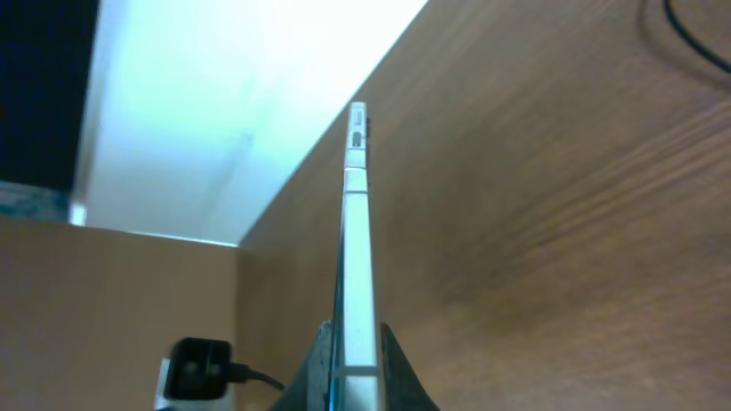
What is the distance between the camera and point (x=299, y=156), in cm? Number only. 78.4
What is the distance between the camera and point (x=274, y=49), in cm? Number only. 57.6
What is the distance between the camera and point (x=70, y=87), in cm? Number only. 65.6
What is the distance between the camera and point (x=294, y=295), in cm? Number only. 69.3
